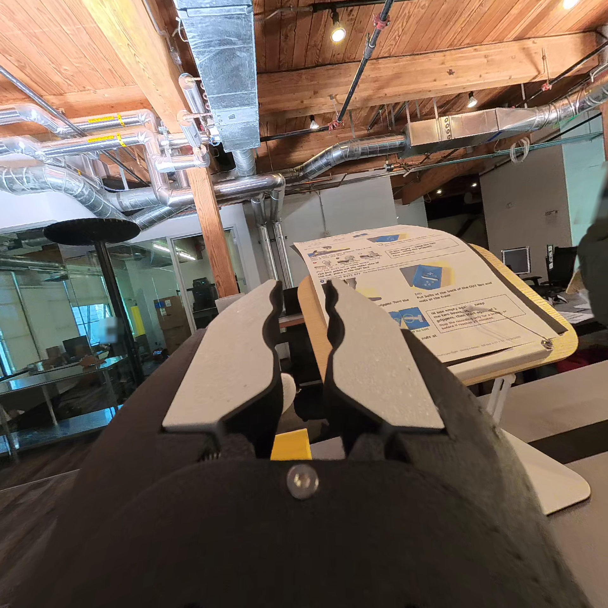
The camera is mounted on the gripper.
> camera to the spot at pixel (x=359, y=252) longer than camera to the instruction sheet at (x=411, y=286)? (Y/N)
Y
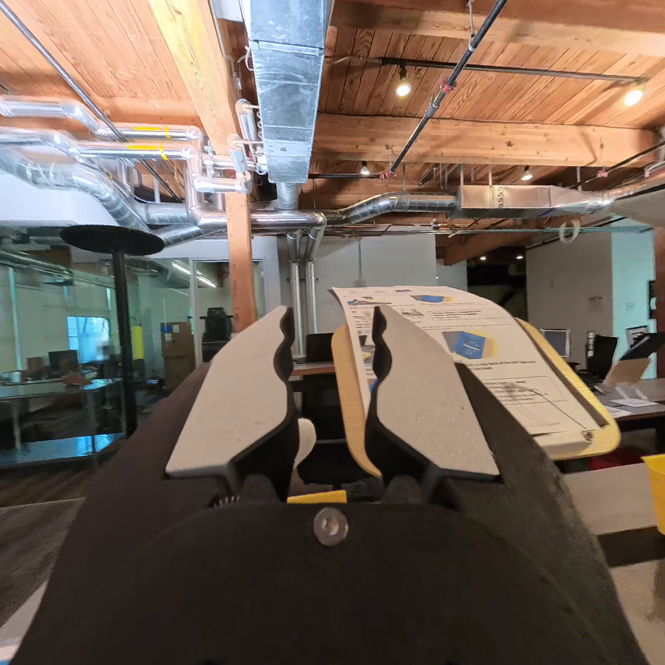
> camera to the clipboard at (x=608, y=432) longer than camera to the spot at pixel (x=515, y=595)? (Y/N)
Y
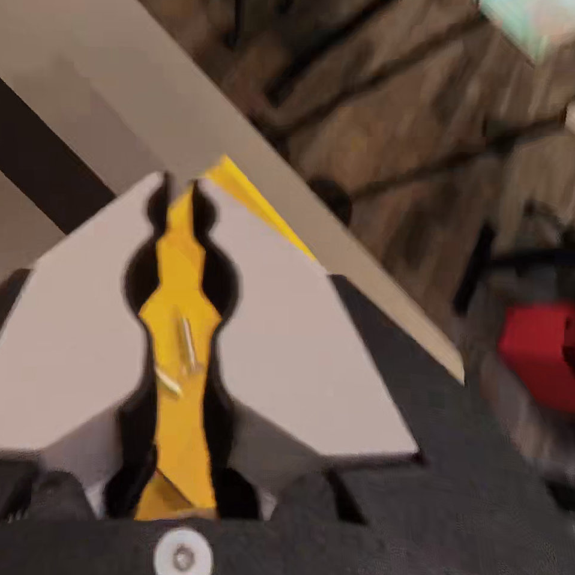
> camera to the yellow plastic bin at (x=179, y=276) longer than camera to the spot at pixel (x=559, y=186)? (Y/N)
N
